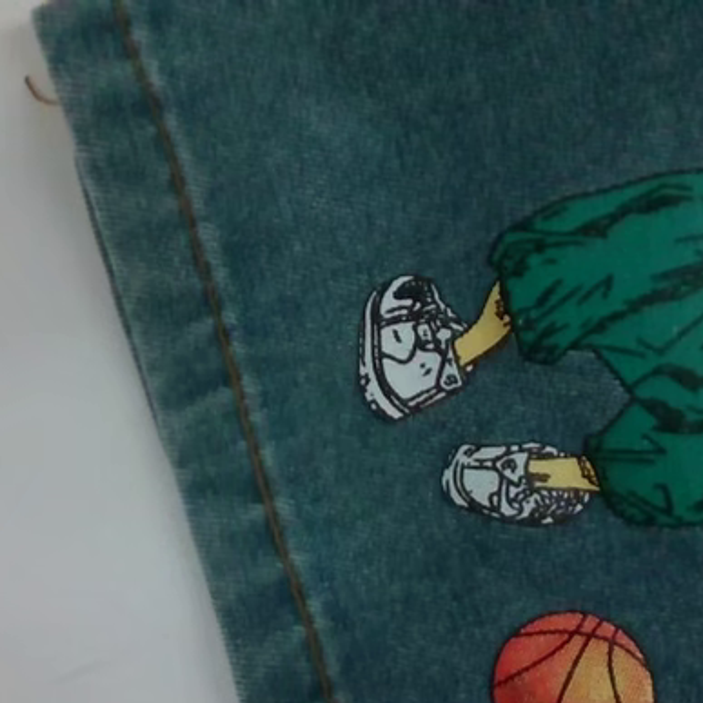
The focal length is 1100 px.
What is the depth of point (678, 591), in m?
0.19
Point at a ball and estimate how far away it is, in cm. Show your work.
Position in the image: (573, 680)
Opposite edges: (493, 693), (653, 693)
Span in pixels = 653 − 493 = 160 px
Physical span ≈ 2.7 cm
Depth = focal length × physical span ÷ span in pixels = 1100 × 2.7 ÷ 160 = 18.6 cm
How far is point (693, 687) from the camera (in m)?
0.19
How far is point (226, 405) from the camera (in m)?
0.20
